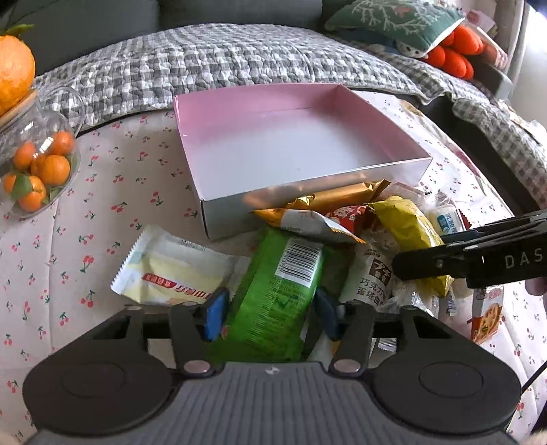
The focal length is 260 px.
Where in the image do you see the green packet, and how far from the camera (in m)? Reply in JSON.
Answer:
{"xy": [277, 298], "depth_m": 0.136}

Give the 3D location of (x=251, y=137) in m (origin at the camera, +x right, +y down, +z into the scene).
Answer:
(-0.024, -0.115, 0.293)

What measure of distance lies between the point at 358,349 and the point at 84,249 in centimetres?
23.2

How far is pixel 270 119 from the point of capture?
1.056ft

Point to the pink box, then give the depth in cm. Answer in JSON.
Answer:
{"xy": [256, 202], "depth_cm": 18.3}

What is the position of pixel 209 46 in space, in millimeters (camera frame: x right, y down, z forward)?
(-105, -317, 341)

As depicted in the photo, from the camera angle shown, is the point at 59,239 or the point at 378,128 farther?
the point at 378,128

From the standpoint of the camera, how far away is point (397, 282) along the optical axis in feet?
0.486

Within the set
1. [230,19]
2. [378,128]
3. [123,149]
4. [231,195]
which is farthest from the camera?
[230,19]

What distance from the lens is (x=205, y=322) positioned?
0.094m

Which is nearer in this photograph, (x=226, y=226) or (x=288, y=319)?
(x=288, y=319)

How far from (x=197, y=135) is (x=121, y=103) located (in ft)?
0.435

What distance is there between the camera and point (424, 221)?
15.6 cm

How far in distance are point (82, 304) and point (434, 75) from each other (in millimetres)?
844

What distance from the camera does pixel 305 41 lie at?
47.4 centimetres

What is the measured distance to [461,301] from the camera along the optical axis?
180 mm

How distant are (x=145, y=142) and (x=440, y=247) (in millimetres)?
321

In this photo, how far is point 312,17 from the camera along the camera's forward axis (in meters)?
0.662

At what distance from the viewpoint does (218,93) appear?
0.286 meters
